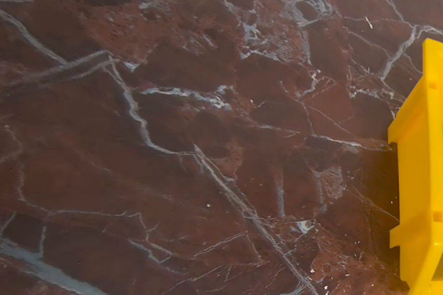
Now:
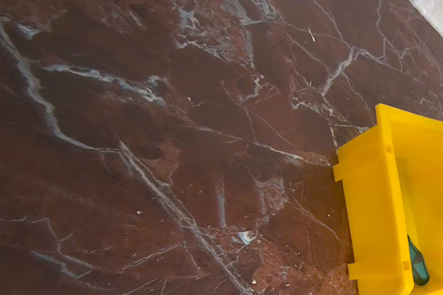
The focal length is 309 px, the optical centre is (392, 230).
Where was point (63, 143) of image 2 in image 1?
[152, 150]
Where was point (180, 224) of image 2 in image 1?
[242, 214]
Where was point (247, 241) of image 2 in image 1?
[305, 230]
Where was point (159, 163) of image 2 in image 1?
[225, 161]
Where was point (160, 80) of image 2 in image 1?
[227, 88]
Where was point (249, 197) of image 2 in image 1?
[306, 187]
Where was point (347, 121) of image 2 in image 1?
hidden
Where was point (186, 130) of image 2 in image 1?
[248, 129]
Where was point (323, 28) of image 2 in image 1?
[381, 13]
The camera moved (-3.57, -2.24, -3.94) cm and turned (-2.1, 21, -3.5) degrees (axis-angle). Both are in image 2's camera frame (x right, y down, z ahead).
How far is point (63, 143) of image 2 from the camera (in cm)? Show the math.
Match in image 1: (152, 150)
Lens distortion: small, but non-square pixels can throw off triangulation
Depth ≈ 17.5 cm
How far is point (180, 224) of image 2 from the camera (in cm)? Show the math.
Match in image 1: (242, 214)
Lens distortion: small
Without the rotation = (242, 214) rotated by (2.1, -21, 3.5) degrees = (63, 179)
Disparity in x = 63 - 180 = -117 px
Pixels from centre = 63 - 392 = -329 px
Depth = (focal length · move right - pixels from centre · move ahead) / disparity = (309 · (-3.57) - (-329) · (-3.94)) / (-117) = (-1103.13 - 1296.26) / (-117) = -2399.39 / (-117) = 20.5 cm
